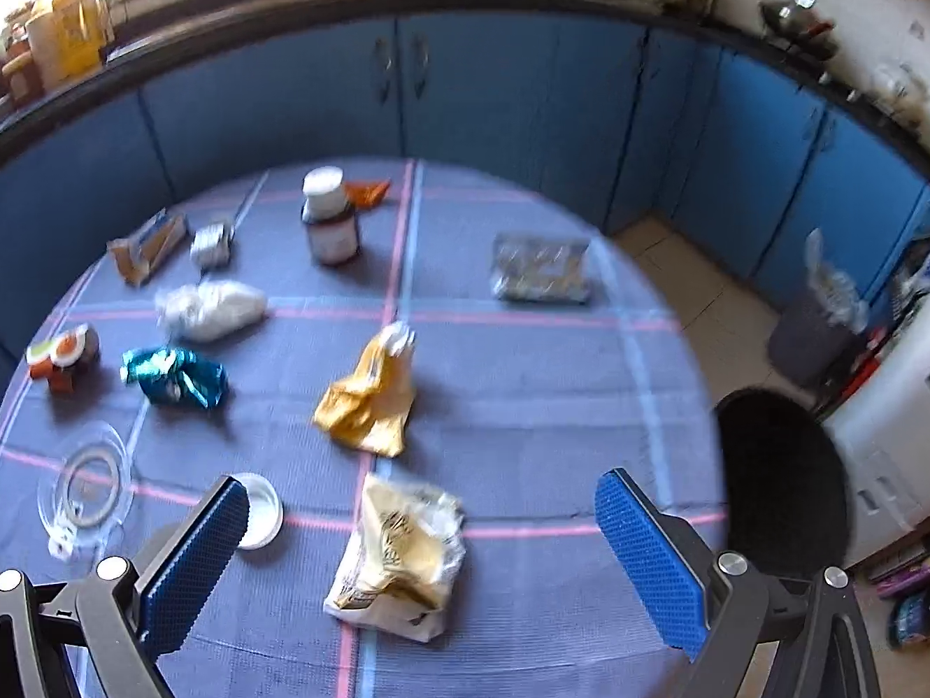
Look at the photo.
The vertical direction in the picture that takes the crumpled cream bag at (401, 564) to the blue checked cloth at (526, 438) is up.
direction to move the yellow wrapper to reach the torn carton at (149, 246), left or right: left
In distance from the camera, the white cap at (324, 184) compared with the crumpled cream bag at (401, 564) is farther.
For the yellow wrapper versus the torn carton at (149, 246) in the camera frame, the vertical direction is down.
